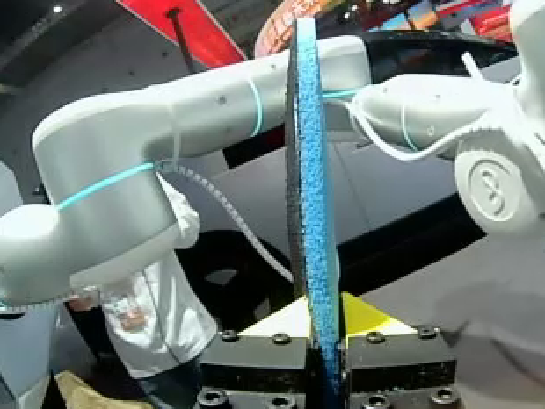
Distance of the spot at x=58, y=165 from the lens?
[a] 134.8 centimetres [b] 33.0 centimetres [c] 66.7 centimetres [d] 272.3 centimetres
b
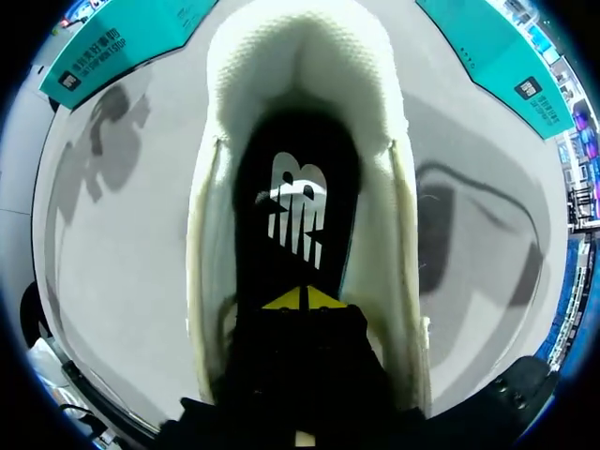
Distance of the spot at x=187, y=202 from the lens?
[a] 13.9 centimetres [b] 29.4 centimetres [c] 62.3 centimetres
a
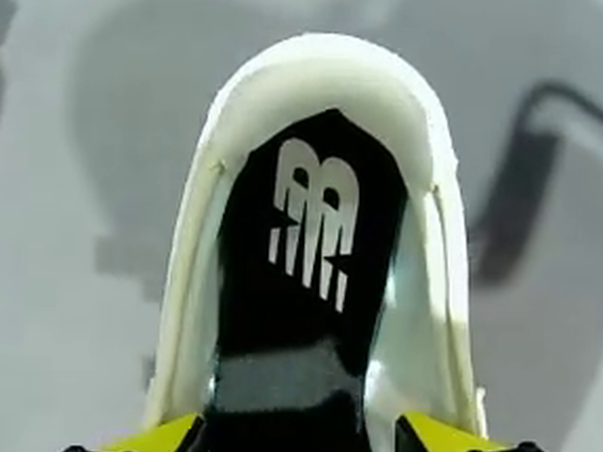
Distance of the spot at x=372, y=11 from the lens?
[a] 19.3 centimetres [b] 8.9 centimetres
a
